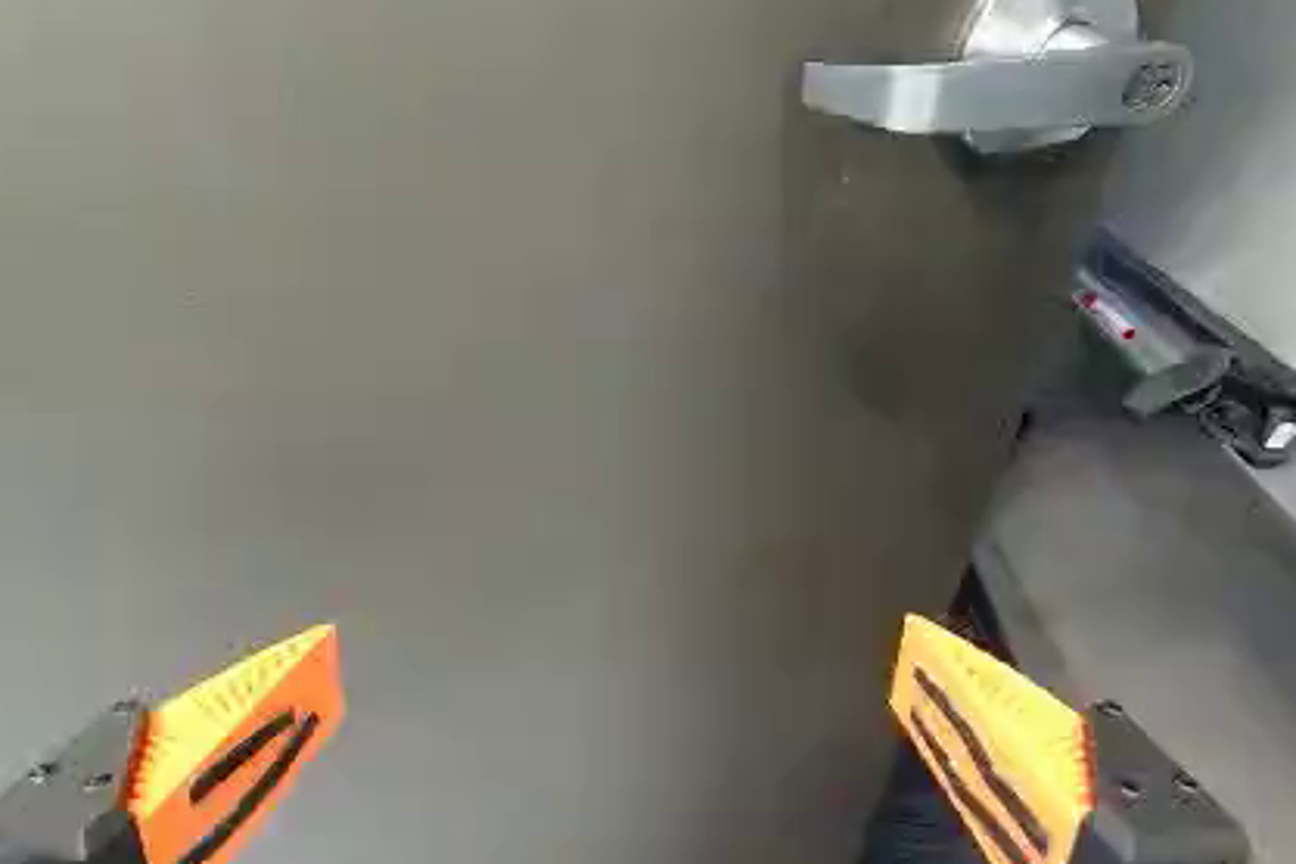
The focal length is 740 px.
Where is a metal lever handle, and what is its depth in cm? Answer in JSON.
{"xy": [1055, 66], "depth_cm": 27.5}
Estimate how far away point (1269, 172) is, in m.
0.727
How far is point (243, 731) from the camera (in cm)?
14.4
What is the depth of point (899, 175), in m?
0.348
